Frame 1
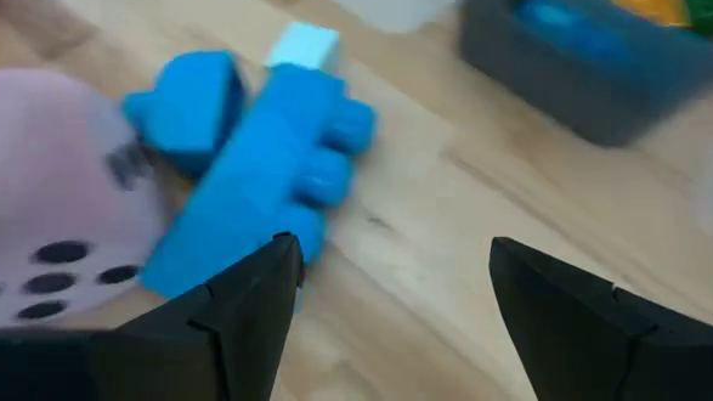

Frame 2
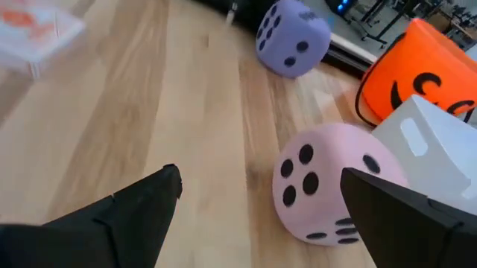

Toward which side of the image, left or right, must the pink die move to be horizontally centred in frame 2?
Left

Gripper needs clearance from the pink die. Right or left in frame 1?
Right

